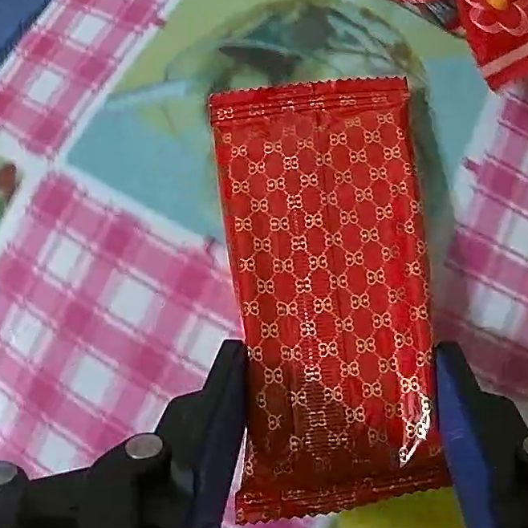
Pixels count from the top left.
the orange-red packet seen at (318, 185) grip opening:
1.8 inches.
